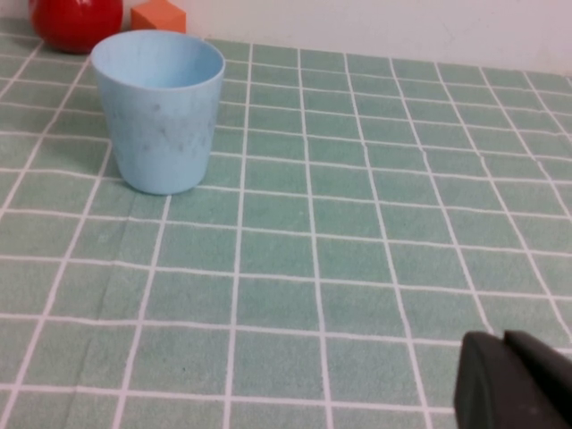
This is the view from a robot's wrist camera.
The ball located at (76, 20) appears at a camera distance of 47.4cm.
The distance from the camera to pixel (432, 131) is 49.6cm.
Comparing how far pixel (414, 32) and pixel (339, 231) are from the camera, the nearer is pixel (339, 231).
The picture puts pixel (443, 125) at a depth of 50.8cm.
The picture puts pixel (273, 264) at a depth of 33.9cm.
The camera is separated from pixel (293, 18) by 57.2cm.
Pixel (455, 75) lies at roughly 59.5cm from the camera.
